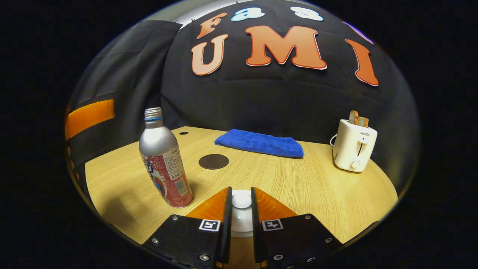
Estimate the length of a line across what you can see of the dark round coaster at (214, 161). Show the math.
Real size ≈ 9.7 cm
Edge pixels: (198, 161), (229, 161)
Size in the image = 229 − 198 = 31 px
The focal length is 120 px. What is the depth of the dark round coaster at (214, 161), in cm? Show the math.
Distance = focal length × real size / size in the image = 120 × 9.7 / 31 = 37.5 cm
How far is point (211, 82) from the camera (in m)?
0.601
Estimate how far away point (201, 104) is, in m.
0.688
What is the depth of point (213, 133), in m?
0.656
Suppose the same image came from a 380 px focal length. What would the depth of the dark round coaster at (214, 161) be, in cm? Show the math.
Distance = focal length × real size / size in the image = 380 × 9.7 / 31 = 118.9 cm
